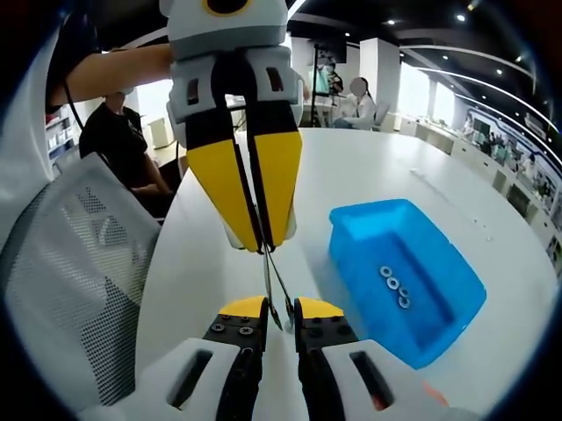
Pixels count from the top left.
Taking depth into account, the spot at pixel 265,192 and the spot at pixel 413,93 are five thousand four hundred twenty-one millimetres apart.
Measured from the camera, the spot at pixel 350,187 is three hundred thirty millimetres away.
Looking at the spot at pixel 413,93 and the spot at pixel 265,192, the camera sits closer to the spot at pixel 265,192.
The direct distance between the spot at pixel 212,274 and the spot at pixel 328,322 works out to one hundred forty-four millimetres.
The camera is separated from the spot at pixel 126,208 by one hundred ninety-one millimetres.
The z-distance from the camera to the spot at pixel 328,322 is seventy-six millimetres.
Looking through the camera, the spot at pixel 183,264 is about one hundred ninety millimetres away.
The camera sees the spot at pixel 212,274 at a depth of one hundred eighty-two millimetres.
